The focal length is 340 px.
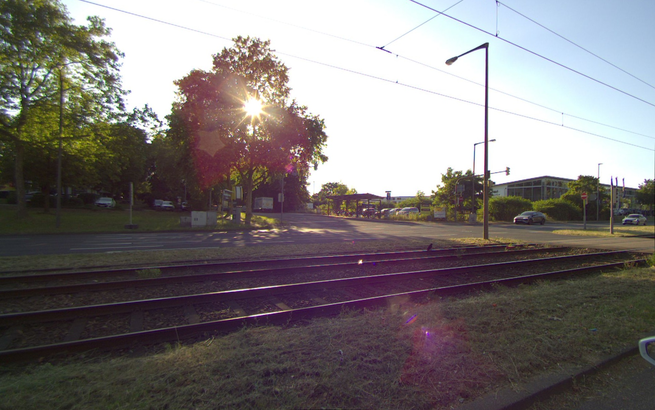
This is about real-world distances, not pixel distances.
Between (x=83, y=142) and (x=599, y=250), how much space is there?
1351 inches

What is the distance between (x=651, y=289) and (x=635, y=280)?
714 mm

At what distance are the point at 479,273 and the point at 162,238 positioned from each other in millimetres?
14416

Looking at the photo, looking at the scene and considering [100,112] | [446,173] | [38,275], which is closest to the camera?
[38,275]

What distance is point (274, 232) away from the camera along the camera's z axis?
72.1 ft

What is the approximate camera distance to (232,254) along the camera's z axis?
10.1m

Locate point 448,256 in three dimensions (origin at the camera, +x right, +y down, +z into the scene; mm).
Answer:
(3916, 1561, 11131)

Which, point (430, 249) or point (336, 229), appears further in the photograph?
point (336, 229)

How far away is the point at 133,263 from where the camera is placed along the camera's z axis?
859 cm

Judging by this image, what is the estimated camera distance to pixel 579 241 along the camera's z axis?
15865 millimetres

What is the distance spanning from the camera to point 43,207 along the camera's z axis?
105 ft

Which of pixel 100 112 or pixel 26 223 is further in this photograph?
pixel 100 112

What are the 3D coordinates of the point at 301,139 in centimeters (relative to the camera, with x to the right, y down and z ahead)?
(-310, -711, 3689)

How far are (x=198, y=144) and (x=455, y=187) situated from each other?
30724 mm

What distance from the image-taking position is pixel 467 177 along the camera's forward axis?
47700 millimetres

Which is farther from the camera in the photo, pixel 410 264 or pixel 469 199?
pixel 469 199

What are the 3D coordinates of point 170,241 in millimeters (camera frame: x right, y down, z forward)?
(-7038, 1442, 14842)

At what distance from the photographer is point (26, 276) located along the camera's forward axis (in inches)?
276

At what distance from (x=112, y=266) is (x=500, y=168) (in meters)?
38.0

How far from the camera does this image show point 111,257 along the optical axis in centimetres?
893

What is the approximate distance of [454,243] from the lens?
14760 millimetres

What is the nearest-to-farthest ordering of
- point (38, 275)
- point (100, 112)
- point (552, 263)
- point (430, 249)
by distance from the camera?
point (38, 275)
point (552, 263)
point (430, 249)
point (100, 112)

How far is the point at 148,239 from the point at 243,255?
8105 mm
